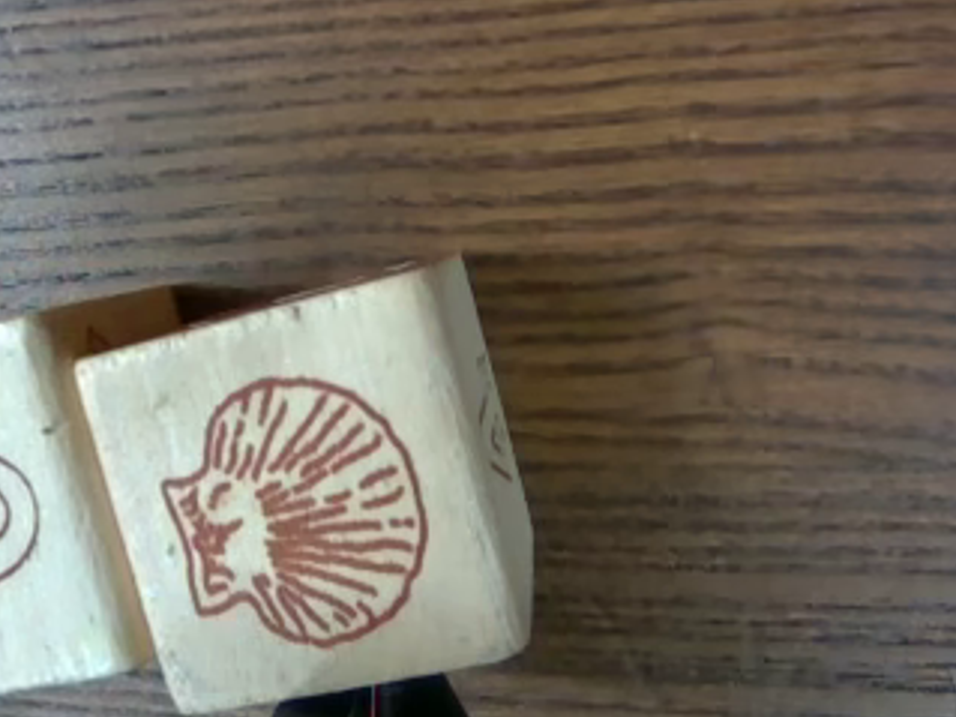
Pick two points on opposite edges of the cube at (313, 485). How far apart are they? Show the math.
Physical size ≈ 2.9 cm
Opposite edges: (268, 311), (365, 683)
Size in the image = √((365 - 268)² + (683 - 311)²) = 384 px
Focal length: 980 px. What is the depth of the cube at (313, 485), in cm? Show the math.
Distance from the camera = focal length × physical size / size in the image = 980 × 2.9 / 384 = 7.4 cm
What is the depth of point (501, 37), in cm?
9.6
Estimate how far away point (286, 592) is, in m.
0.073
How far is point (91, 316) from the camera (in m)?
0.083
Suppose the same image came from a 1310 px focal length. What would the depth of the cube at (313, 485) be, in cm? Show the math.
Distance from the camera = focal length × physical size / size in the image = 1310 × 2.9 / 384 = 9.9 cm
